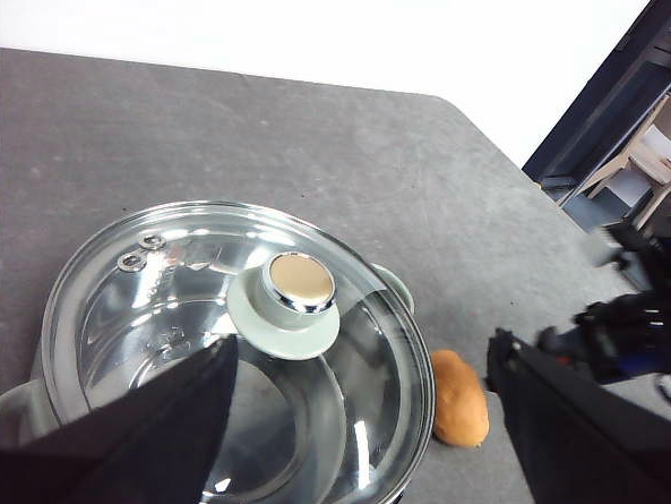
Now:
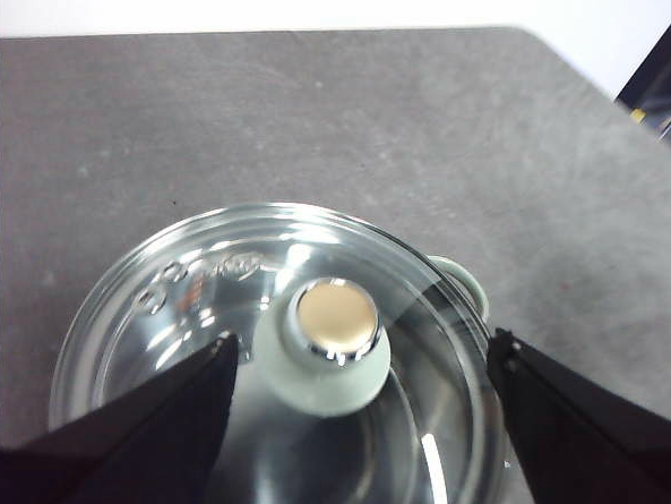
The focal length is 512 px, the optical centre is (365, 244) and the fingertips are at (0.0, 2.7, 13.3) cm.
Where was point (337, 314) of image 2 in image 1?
[302, 277]
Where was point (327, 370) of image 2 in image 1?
[287, 325]
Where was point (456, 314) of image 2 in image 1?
[396, 321]
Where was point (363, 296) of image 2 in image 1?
[323, 268]
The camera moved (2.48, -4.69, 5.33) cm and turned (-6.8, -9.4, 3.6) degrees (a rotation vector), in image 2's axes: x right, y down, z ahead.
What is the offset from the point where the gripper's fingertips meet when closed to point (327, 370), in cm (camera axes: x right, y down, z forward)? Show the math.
Match in image 1: (287, 325)
Lens distortion: small
Without the rotation = (287, 325) rotated by (6.8, 9.4, -3.6) degrees = (375, 265)
Parallax in y = 265 − 370 = -105 px
Pixels from centre = 265 − 244 = 21 px
Depth = (focal length × move down − pixels from centre × move ahead) ÷ parallax = (512 × (-4.69) − 21 × 5.33) ÷ (-105) = (-2401.28 − 111.93) ÷ (-105) = -2513.21 ÷ (-105) = 23.9 cm
Right of the camera = (x − centre x) × depth ÷ focal length = (327 − 365) × 23.9 ÷ 512 = -1.8 cm
Down from the camera = (y − centre y) × depth ÷ focal length = (370 − 244) × 23.9 ÷ 512 = 5.9 cm
Offset = (right, down, depth) − fingertips = (-1.8, 5.9, 23.9) − (0.0, 2.7, 13.3) = (-1.8, 3.2, 10.6) cm
Between the fingers? no
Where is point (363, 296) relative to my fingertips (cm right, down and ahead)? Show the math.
Match in image 1: (323, 268)
Lens distortion: small
Without the rotation = (323, 268) rotated by (6.8, 9.4, -3.6) degrees = (407, 207)
Parallax in y = 207 − 296 = -89 px
Pixels from centre = 207 − 244 = -37 px
Depth = (focal length × move down − pixels from centre × move ahead) ÷ parallax = (512 × (-4.69) − (-37) × 5.33) ÷ (-89) = (-2401.28 − (-197.21)) ÷ (-89) = -2204.07 ÷ (-89) = 24.8 cm
Right of the camera = (x − centre x) × depth ÷ focal length = (363 − 365) × 24.8 ÷ 512 = -0.1 cm
Down from the camera = (y − centre y) × depth ÷ focal length = (296 − 244) × 24.8 ÷ 512 = 2.5 cm
Offset = (right, down, depth) − fingertips = (-0.1, 2.5, 24.8) − (0.0, 2.7, 13.3) = (-0.1, -0.2, 11.5) cm
Between the fingers? no
